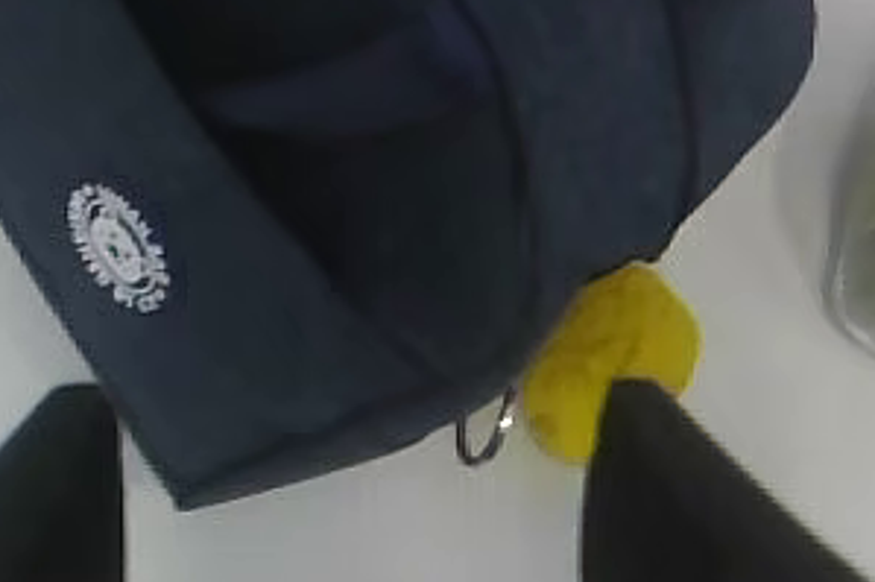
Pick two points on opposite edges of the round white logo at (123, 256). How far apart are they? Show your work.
Real size ≈ 3.3 cm
Endpoints: (83, 185), (153, 310)
Size in pixels = √((153 - 83)² + (310 - 185)²) = 143 px
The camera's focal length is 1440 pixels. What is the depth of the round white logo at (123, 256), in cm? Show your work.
Distance = focal length × real size / size in pixels = 1440 × 3.3 / 143 = 33.2 cm
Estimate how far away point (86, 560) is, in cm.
10.2
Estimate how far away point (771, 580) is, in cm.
8.5
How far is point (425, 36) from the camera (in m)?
0.243
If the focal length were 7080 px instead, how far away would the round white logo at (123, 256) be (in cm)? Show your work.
Distance = focal length × real size / size in pixels = 7080 × 3.3 / 143 = 163.4 cm
